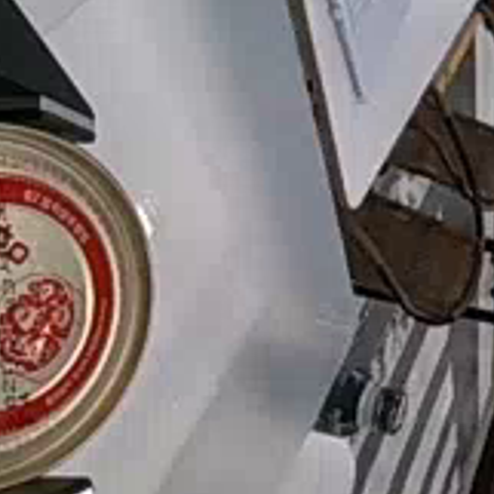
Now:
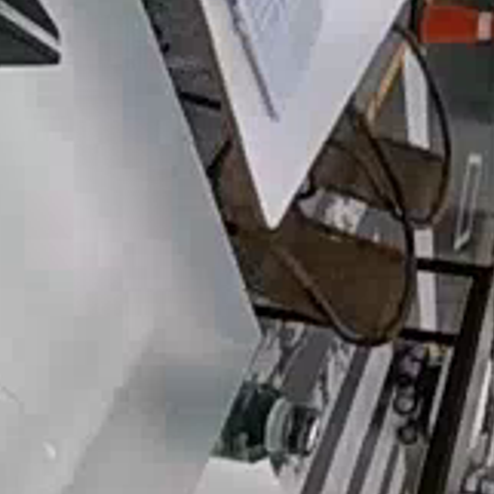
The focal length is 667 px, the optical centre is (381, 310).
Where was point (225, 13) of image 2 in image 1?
[323, 1]
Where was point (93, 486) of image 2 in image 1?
[205, 450]
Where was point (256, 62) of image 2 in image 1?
[347, 47]
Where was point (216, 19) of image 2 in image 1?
[314, 8]
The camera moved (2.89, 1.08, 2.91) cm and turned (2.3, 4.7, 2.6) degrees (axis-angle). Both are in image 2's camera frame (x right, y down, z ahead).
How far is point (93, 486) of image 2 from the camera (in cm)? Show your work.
Match in image 1: (205, 450)
Lens distortion: small
With the camera's turn undone = (205, 450) rotated by (-2.3, -4.7, -2.6) degrees = (150, 492)
Parallax in x = 150 - 93 = 57 px
Pixels from centre = 150 - 381 = -231 px
Depth = (focal length * move right - pixels from centre * move ahead) / parallax = (667 * 2.89 - (-231) * 2.91) / 57 = (1927.63 - (-672.21)) / 57 = 2599.84 / 57 = 45.6 cm
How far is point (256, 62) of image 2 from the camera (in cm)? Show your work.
Match in image 1: (347, 47)
Lens distortion: small
With the camera's turn undone = (347, 47) rotated by (-2.3, -4.7, -2.6) degrees = (281, 78)
Parallax in x = 281 - 256 = 25 px
Pixels from centre = 281 - 381 = -100 px
Depth = (focal length * move right - pixels from centre * move ahead) / parallax = (667 * 2.89 - (-100) * 2.91) / 25 = (1927.63 - (-291)) / 25 = 2218.63 / 25 = 88.7 cm
